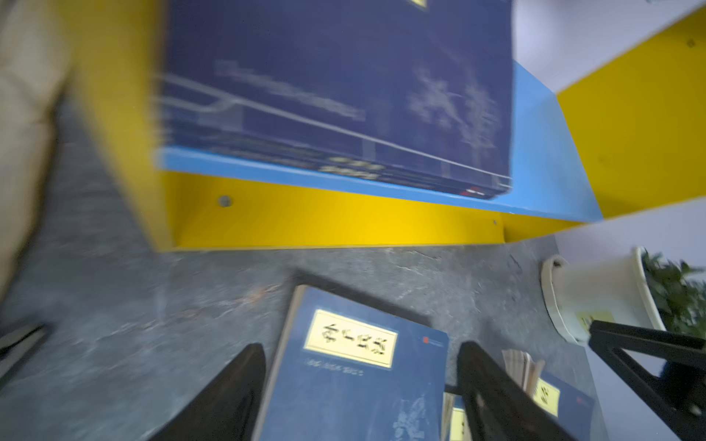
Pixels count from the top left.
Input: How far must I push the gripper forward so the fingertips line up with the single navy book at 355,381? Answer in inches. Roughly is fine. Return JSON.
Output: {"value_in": 3}
